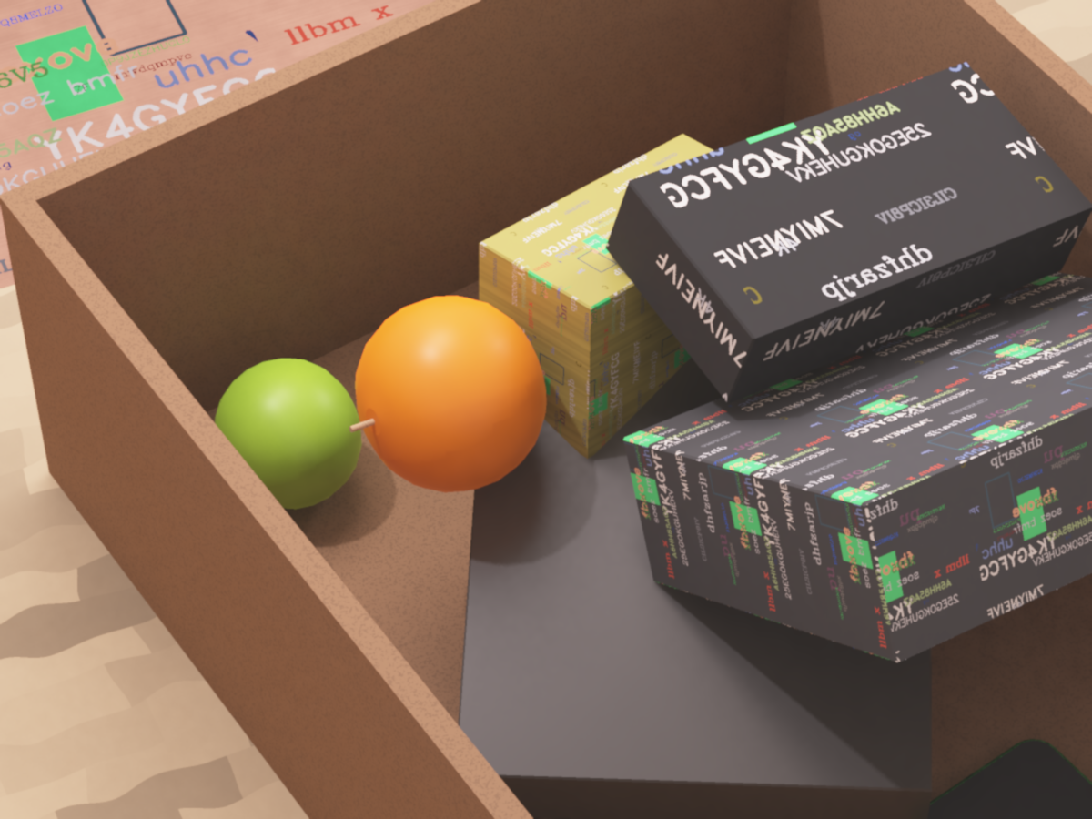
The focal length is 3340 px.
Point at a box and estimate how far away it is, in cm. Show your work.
Location: (845, 229)
Opposite edges: (805, 118), (892, 336)
Size in the image = sqrt((892 - 805)^2 + (336 - 118)^2) = 235 px
Actual size ≈ 9.5 cm
Depth = focal length * actual size / size in the image = 3340 * 9.5 / 235 = 135.0 cm
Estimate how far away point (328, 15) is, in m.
2.77
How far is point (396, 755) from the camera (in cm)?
119.5
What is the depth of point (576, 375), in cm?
132.9
